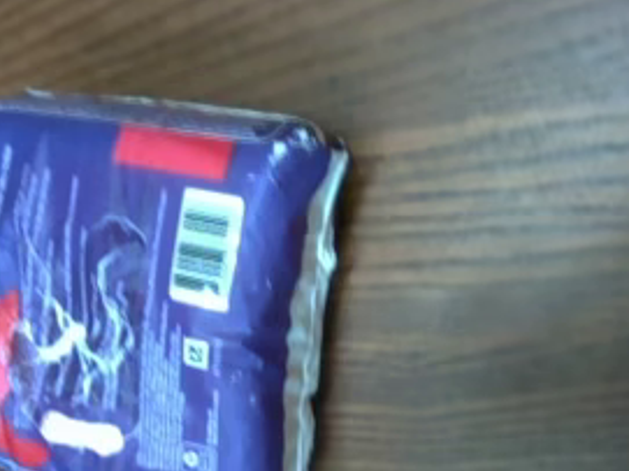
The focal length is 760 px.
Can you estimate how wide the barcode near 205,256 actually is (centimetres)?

1.9 centimetres.

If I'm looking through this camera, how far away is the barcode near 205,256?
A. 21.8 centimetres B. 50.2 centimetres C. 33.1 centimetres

A

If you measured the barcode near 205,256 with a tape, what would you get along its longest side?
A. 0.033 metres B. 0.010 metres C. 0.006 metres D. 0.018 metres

A

